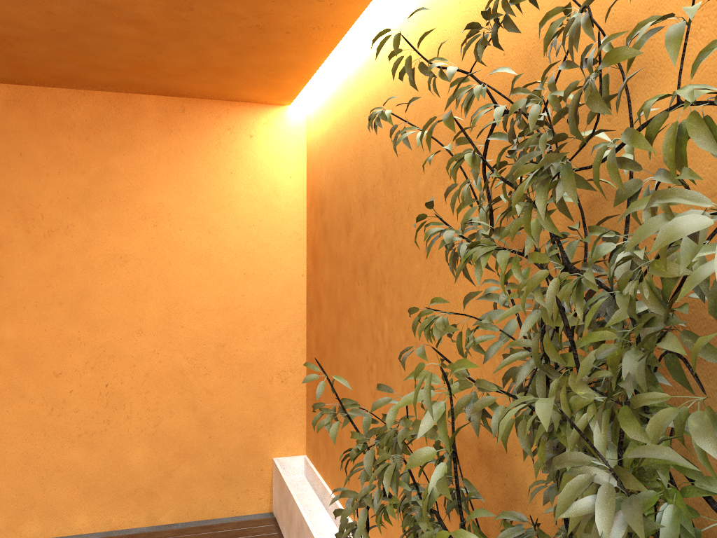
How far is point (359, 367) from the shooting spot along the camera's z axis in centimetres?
335

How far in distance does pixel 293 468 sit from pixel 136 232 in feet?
6.73

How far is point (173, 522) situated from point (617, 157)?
4.25 metres

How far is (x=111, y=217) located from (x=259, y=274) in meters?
1.08

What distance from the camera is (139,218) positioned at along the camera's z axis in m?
4.29

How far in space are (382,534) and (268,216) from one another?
7.91 ft

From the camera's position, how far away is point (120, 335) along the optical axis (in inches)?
168

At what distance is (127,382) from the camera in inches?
169

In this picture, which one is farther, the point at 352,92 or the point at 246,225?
the point at 246,225

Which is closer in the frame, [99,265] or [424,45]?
[424,45]

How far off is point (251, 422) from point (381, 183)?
2.34m

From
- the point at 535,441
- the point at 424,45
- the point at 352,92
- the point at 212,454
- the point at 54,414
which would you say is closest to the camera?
the point at 535,441

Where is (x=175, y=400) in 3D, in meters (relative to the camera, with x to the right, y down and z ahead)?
(-1.29, 0.92, 4.37)

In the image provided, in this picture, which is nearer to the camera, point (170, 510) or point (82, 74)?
point (82, 74)

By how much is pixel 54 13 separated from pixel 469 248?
8.18 feet

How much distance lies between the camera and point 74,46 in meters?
3.33

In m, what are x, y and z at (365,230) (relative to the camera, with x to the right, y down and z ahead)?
(0.04, -0.20, 3.23)

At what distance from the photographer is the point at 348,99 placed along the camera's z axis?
11.6ft

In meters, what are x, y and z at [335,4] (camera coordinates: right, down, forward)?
(-0.10, -1.18, 2.77)

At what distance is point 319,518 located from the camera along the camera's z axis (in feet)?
12.7

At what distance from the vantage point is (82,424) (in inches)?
165

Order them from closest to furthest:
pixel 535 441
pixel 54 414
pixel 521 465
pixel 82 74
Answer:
pixel 535 441
pixel 521 465
pixel 82 74
pixel 54 414

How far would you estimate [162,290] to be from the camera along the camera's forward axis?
4.34 meters
